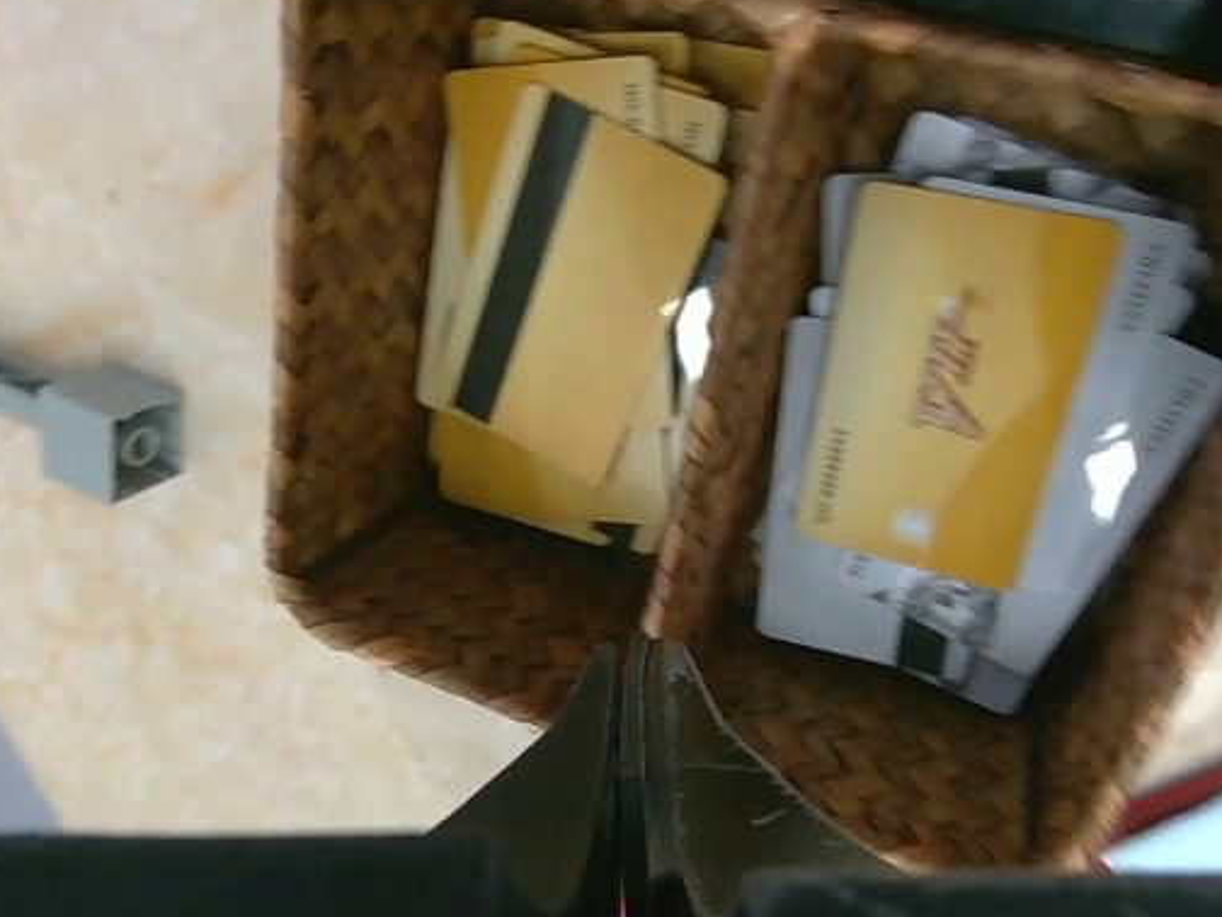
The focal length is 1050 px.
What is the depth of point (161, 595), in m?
0.39
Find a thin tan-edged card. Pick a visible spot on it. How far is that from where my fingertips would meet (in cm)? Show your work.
Where the fingertips would meet: pixel (642, 665), depth ≈ 14.9 cm
Thin tan-edged card: pixel (600, 214), depth ≈ 24.6 cm
Ahead = object depth − fingertip depth = 24.6 − 14.9 = 9.7 cm
Right of the fingertips ≈ -1.0 cm
Down from the fingertips ≈ -9.3 cm
Total distance = √(ahead² + right² + down²) = √(9.7² + (-1.0)² + (-9.3)²) = 13.5 cm
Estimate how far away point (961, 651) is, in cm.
25.8
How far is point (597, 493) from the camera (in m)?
0.28
